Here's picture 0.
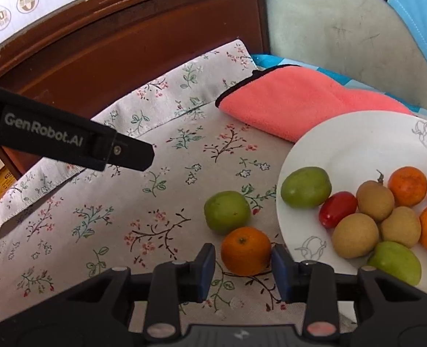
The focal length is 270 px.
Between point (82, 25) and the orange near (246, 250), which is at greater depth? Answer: Point (82, 25)
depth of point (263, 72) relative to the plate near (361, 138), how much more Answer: 2.9 in
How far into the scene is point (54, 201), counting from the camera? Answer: 10.9 in
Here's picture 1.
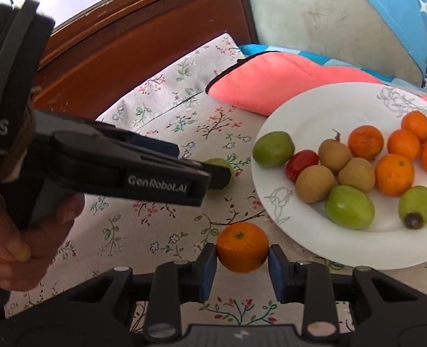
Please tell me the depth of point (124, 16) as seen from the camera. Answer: 12.9 in
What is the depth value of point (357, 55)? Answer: 13.4 in
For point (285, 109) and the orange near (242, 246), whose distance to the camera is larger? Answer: Point (285, 109)
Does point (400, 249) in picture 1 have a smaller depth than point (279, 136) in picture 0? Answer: Yes
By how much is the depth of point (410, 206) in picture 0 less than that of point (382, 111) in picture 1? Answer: 3.1 in
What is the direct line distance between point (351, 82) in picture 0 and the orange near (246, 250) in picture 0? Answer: 12.8 in
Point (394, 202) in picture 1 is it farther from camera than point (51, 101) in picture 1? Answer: No
